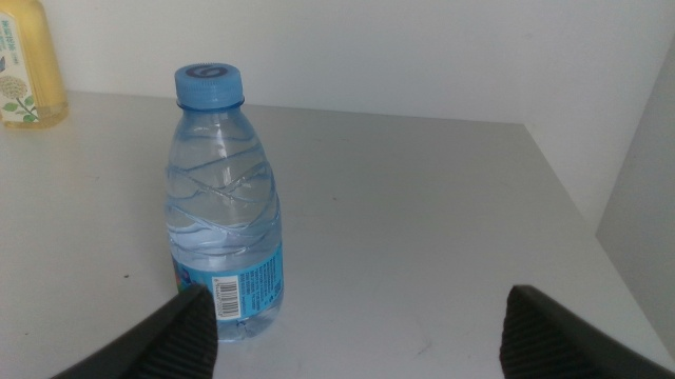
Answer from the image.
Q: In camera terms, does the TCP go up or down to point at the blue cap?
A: up
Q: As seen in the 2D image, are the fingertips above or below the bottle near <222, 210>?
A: below
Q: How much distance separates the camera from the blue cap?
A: 216 mm
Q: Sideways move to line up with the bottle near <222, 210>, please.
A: left: 65 mm
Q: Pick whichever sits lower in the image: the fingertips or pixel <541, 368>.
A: pixel <541, 368>
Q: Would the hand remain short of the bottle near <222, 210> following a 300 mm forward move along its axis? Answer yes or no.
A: no
